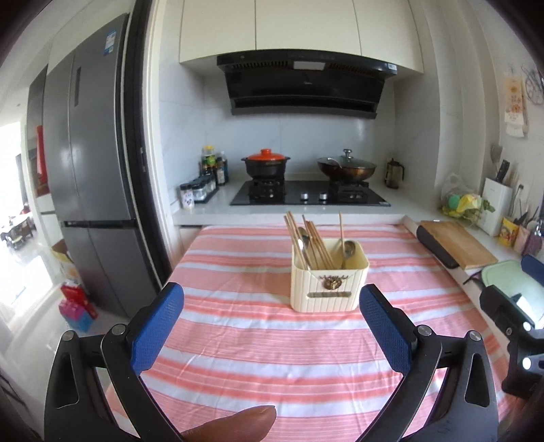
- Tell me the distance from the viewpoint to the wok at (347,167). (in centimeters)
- 88.8cm
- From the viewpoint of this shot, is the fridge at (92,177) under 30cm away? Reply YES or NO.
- NO
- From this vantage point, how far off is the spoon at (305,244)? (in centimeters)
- 48.5cm
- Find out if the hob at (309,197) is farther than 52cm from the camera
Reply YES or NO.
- YES
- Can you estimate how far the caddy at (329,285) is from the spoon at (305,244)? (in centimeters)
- 12.1cm
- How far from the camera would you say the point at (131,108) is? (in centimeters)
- 58.0cm
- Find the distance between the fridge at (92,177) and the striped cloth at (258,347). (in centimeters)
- 102.7cm
